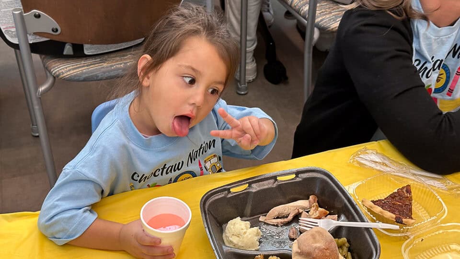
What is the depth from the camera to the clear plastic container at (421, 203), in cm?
93.2
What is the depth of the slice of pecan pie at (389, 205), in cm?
87.9
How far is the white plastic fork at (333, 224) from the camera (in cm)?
81.3
